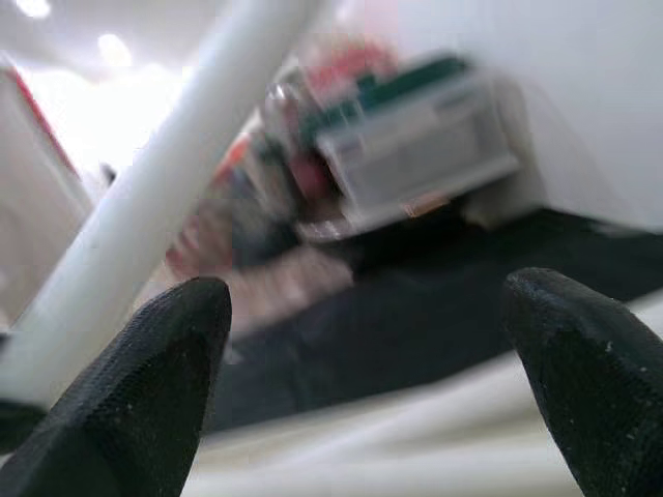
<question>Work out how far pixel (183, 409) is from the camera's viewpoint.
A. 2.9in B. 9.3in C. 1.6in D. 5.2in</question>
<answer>A</answer>
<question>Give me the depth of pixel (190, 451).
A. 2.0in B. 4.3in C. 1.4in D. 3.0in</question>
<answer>D</answer>
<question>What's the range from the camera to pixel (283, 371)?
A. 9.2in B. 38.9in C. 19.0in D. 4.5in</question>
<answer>C</answer>
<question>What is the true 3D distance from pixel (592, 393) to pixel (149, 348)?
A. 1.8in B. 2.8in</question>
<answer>B</answer>
